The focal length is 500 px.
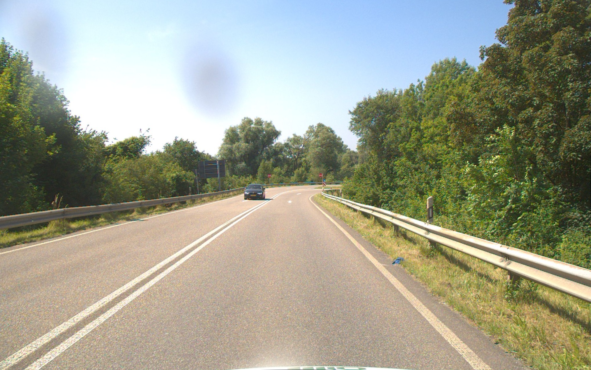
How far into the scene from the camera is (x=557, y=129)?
21.9m

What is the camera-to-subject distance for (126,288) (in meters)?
7.19

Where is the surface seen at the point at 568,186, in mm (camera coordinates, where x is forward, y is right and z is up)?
(22853, 12325, -192)

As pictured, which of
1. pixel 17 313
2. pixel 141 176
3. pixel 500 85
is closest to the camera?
pixel 17 313

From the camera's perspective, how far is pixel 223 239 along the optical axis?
13.4 meters

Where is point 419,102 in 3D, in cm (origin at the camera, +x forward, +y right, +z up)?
(5568, 1337, 849)

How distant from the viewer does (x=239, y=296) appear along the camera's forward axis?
6730 mm

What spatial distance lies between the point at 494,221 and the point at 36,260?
1316cm

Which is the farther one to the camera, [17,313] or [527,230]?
[527,230]

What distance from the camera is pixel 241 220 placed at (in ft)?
65.8

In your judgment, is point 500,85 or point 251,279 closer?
point 251,279

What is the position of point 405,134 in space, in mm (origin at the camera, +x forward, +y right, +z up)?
(59544, 12646, 5398)

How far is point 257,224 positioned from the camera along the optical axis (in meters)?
18.5

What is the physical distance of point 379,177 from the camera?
43.5 metres

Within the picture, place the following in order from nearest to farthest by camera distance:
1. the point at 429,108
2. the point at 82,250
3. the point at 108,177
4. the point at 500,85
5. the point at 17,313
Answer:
1. the point at 17,313
2. the point at 82,250
3. the point at 500,85
4. the point at 108,177
5. the point at 429,108

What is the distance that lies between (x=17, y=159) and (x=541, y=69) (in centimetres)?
2117

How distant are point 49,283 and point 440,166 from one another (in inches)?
1223

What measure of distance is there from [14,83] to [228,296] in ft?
71.8

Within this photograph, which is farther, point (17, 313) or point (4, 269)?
point (4, 269)

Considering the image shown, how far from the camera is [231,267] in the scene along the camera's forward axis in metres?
9.21

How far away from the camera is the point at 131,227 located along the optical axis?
1706cm

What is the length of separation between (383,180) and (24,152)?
1162 inches

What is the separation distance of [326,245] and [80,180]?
22.3 metres
